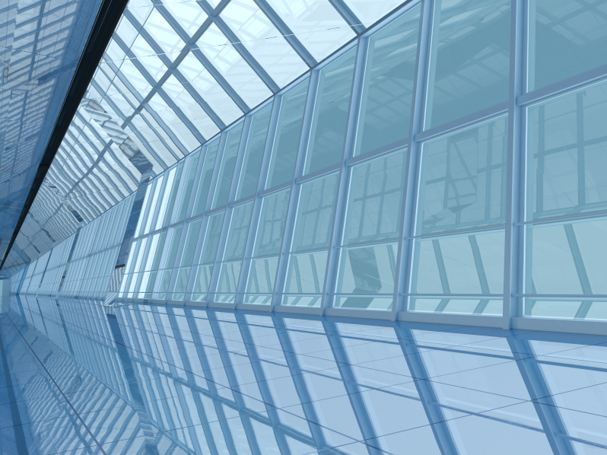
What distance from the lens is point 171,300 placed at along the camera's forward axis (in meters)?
18.9

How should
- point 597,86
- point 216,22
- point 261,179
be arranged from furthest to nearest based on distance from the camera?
point 597,86 → point 261,179 → point 216,22

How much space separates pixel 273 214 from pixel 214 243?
10.5 feet

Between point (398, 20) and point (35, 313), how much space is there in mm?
33150

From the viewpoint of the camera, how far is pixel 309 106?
12.7 m

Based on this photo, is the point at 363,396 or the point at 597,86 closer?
the point at 363,396

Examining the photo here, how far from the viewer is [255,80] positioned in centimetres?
1241

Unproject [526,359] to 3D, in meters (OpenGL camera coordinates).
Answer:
(1.55, -0.87, -4.93)

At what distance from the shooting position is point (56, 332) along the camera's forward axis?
40.3ft

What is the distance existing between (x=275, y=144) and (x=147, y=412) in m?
32.0

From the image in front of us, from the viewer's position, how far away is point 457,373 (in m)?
4.70

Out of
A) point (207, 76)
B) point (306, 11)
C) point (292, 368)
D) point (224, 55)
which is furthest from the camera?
point (207, 76)

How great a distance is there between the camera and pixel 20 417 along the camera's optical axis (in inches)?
187

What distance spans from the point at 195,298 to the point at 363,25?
23.9m

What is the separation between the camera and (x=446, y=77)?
45908 millimetres

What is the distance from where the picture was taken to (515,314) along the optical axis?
669 cm

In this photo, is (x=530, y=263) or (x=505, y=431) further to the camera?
(x=530, y=263)

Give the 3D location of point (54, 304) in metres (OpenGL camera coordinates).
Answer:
(-10.68, -3.15, -29.52)

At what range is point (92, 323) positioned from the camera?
45.3 feet

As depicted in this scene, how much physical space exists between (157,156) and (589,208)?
39422 mm

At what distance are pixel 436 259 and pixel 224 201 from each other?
14.8 meters

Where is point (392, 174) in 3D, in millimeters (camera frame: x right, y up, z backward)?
(5500, 3207, -40440)

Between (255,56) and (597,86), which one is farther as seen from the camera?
(597,86)
